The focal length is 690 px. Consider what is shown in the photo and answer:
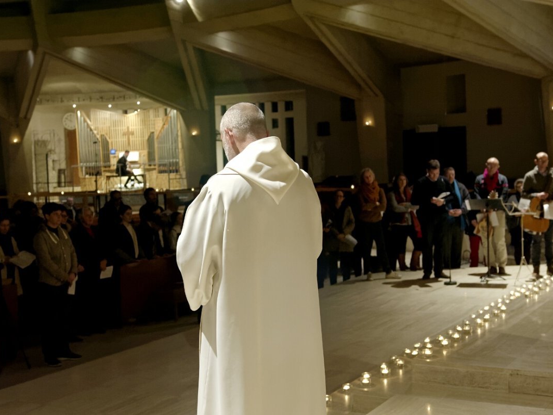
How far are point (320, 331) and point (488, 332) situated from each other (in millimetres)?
3370

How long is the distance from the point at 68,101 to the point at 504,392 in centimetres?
1836

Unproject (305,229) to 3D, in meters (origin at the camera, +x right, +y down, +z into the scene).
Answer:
(0.12, 0.09, 2.80)

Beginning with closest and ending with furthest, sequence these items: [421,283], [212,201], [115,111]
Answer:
[212,201], [421,283], [115,111]

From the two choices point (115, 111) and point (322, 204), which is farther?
point (115, 111)

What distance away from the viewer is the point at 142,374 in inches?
212

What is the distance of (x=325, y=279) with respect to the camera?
10377 mm

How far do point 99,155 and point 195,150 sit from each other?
12.6 feet

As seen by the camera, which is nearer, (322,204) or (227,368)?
(227,368)

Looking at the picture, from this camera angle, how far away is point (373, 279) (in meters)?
9.45

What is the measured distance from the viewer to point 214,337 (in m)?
2.64

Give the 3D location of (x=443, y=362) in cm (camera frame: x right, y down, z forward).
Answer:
(116, 108, 487)

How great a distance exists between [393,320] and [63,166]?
1633 centimetres

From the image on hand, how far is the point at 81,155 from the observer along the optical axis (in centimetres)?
2068

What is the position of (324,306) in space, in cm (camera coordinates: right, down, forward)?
(53, 110, 778)

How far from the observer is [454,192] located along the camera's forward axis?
911 cm

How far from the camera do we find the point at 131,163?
19421mm

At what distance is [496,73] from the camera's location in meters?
16.0

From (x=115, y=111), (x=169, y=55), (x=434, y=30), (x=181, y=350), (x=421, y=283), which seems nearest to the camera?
(x=181, y=350)

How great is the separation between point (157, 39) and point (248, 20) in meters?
2.86

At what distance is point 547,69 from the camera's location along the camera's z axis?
13077mm

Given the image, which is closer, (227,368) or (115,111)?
(227,368)

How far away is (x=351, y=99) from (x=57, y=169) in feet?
30.6
